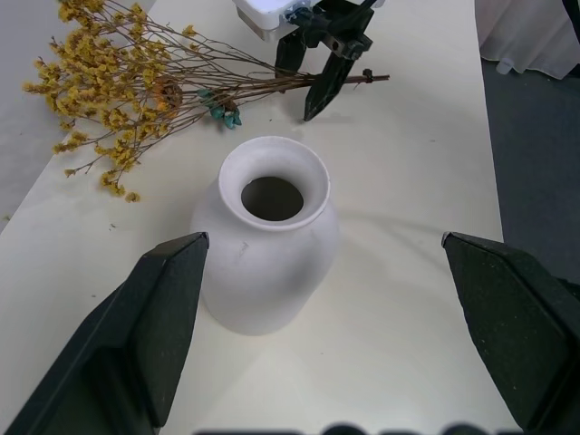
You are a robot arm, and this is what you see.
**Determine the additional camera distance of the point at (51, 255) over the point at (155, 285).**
7.9 inches

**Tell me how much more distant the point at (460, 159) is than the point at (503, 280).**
11.1 inches

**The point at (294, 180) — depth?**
6.8 inches

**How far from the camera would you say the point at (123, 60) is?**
11.4 inches

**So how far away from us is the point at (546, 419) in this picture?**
2.5 inches

